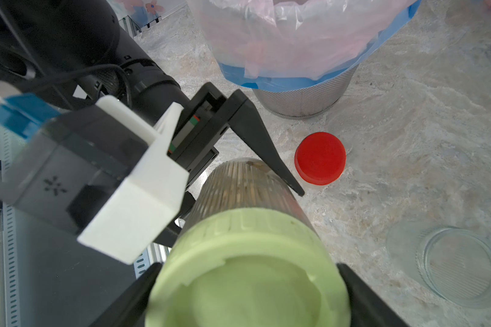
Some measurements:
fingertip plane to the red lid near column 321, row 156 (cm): 20
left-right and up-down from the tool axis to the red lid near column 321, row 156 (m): right: 0.09, down: 0.04
